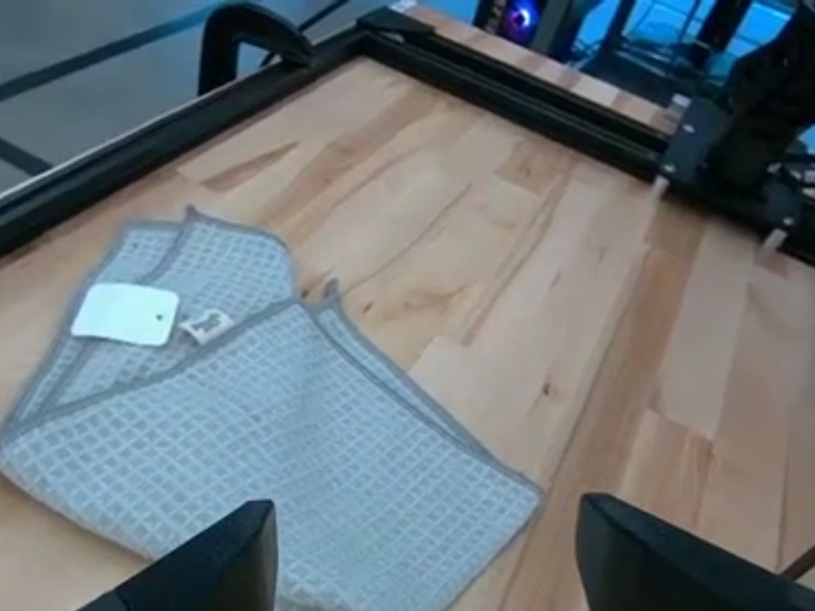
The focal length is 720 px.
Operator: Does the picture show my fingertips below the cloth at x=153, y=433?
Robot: yes
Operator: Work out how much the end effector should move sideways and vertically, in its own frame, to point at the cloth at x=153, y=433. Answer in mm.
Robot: left by 100 mm, down by 63 mm
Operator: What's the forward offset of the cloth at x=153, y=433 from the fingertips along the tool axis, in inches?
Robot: about 7.6 in
